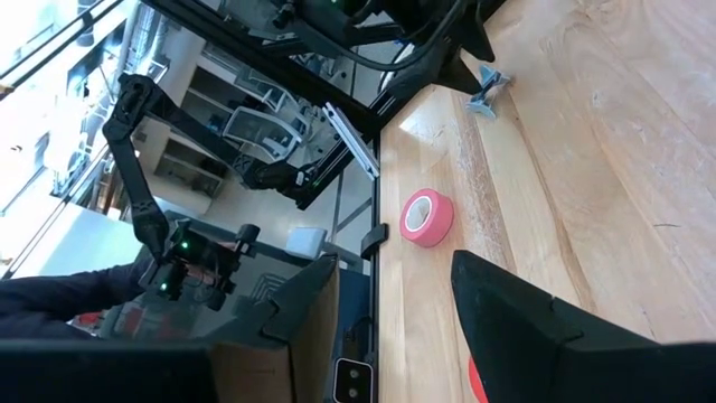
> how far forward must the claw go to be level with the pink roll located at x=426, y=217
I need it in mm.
263
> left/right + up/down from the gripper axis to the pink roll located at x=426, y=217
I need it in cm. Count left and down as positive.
[-6.2, 9.4]
